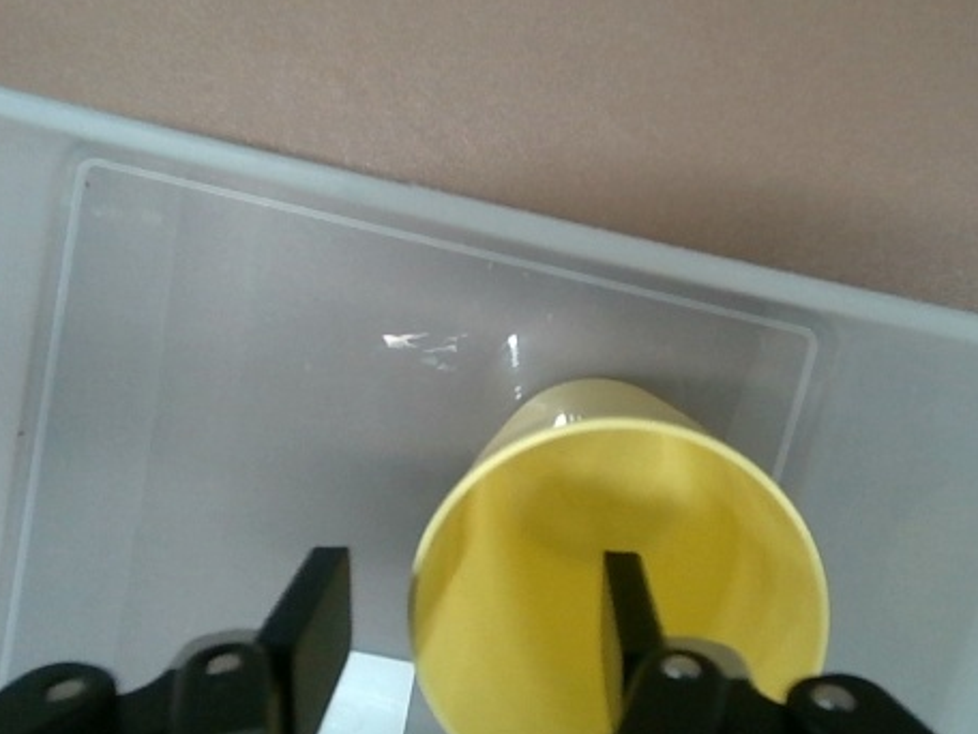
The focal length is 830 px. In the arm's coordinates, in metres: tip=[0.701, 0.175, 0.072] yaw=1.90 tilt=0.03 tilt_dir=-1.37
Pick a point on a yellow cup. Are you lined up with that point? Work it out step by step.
Yellow cup: at (597, 466)
Where the gripper would land: (485, 566)
Offset right in the image ≈ 0.028 m
Offset up in the image ≈ 0.013 m
Image right, in the arm's axes = (cos(yaw), sin(yaw)) = (cos(1.90), sin(1.90)) = (-0.323, 0.946)
Image up, in the arm's axes = (-sin(yaw), cos(yaw)) = (-0.946, -0.323)
Move = offset right · image right + offset up · image up = 0.028 · (-0.323, 0.946) + 0.013 · (-0.946, -0.323) = (-0.021, 0.022) m
Goal = tip + move = (0.701, 0.175) + (-0.021, 0.022) = (0.680, 0.197) m
Length of the move = √((-0.021)² + 0.022²) = 0.030 m
Lined up (within 0.02 m)? 0.030 ≥ 0.02, so no
